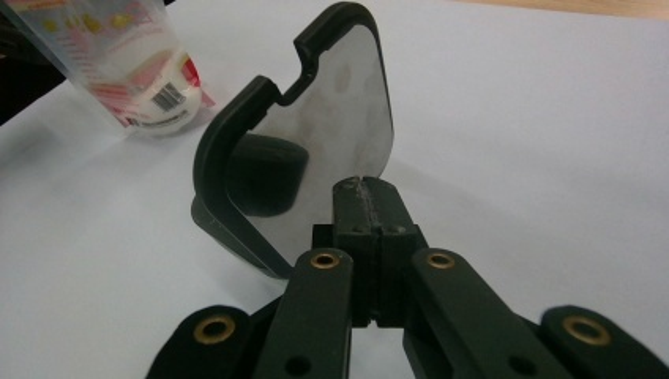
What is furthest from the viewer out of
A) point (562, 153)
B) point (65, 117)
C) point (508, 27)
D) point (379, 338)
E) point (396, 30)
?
point (65, 117)

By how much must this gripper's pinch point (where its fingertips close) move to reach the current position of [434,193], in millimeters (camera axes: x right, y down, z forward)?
(60, -6, 119)

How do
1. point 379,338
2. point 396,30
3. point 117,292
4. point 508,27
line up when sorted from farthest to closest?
point 396,30, point 508,27, point 117,292, point 379,338

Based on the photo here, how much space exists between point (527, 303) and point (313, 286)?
0.522 ft

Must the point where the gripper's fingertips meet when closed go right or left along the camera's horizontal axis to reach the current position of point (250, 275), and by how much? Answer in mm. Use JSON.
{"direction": "left", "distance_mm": 66}

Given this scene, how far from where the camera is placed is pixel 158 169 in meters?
0.331

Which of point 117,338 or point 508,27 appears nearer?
point 117,338

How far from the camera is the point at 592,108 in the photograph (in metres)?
0.232

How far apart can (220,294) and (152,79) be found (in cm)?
19.9

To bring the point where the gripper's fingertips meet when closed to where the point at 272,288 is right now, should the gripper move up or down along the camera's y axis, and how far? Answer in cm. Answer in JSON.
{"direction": "down", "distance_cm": 5.6}

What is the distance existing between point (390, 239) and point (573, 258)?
15.7 centimetres

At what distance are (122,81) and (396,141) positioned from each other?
244mm

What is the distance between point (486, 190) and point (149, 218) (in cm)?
27.2

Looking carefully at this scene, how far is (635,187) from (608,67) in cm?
10.6

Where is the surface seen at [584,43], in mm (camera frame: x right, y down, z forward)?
(198, -116, 267)

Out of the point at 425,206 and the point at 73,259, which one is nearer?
the point at 425,206

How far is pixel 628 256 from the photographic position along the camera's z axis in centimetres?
17.6

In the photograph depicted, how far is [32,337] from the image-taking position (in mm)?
261

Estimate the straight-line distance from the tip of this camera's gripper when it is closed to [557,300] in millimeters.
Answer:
133

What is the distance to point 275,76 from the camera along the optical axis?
1.193 ft

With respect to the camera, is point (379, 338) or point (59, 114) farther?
point (59, 114)

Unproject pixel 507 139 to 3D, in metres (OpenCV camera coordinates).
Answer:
(0.122, -0.035, 0.239)

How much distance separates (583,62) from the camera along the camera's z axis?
0.843ft

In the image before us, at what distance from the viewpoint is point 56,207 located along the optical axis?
34.0cm

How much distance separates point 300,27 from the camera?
40.8cm

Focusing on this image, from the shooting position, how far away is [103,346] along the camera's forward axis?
23.9 cm

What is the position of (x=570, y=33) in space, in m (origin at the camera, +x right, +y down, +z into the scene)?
(0.194, -0.128, 0.277)
